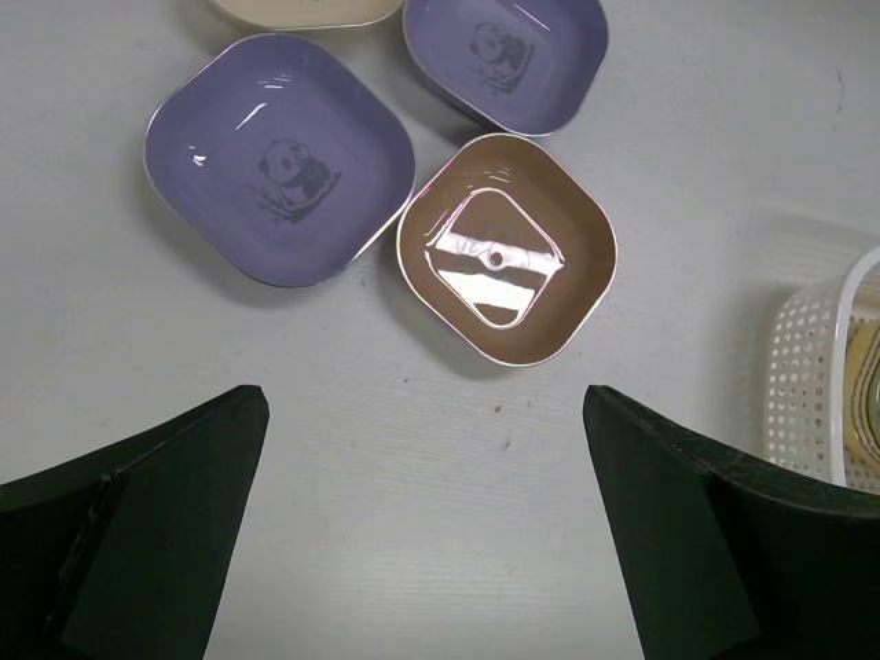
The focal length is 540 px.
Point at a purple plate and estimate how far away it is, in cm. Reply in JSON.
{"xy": [272, 150], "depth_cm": 35.7}
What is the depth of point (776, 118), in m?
0.488
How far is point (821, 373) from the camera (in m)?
0.381
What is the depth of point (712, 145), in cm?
46.5
